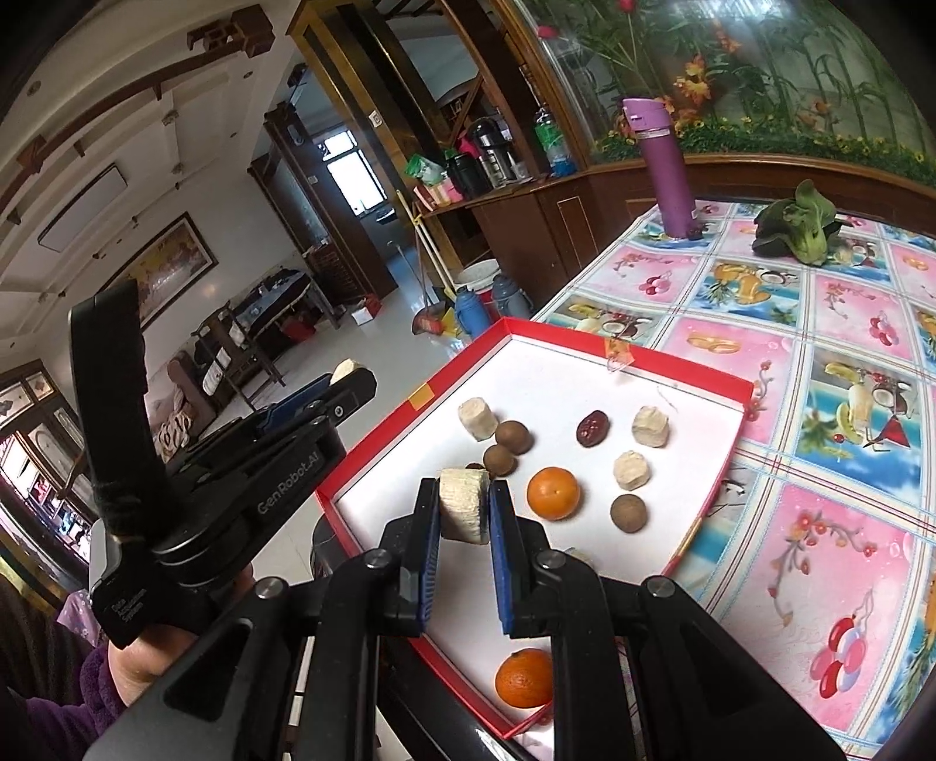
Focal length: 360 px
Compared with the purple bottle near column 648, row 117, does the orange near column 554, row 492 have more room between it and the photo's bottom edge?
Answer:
no
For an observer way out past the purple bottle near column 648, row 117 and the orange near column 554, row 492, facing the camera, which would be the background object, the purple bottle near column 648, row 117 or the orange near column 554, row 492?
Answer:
the orange
